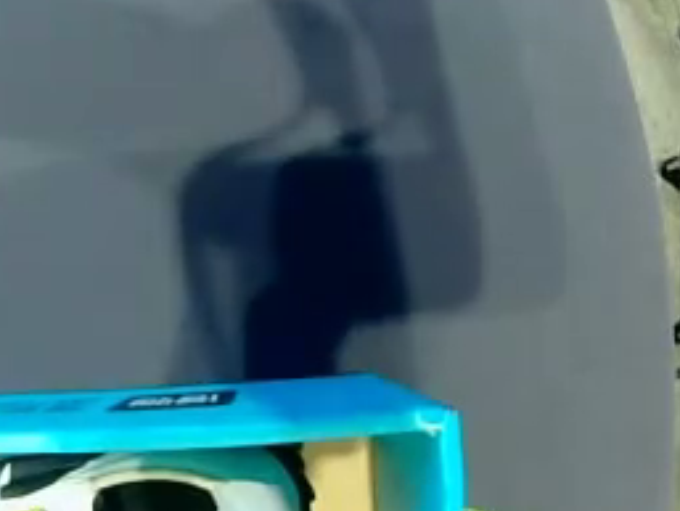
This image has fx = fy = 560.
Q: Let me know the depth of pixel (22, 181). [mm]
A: 317 mm
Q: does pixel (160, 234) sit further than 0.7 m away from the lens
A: no
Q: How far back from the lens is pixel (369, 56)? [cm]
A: 35.8 cm
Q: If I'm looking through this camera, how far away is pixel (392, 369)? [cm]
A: 33.3 cm
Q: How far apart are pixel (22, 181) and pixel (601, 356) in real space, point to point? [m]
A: 0.405 m
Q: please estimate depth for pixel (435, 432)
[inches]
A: 7.7 in
